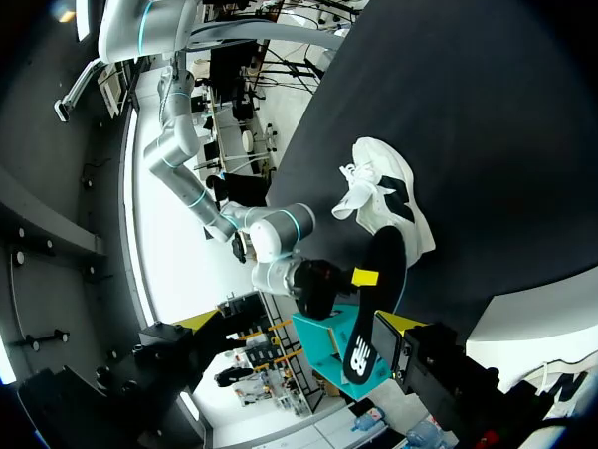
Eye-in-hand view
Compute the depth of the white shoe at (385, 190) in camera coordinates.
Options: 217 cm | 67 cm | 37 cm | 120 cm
37 cm
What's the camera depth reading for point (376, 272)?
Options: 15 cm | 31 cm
31 cm
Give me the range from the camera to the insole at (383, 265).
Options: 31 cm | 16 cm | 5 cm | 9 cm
31 cm
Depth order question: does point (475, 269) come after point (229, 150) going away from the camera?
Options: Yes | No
No
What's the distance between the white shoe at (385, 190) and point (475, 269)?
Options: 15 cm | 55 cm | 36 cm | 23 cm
23 cm
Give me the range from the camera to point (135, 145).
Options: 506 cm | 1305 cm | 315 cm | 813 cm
315 cm
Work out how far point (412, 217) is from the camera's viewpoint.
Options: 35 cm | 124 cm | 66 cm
35 cm
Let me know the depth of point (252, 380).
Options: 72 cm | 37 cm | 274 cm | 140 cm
274 cm
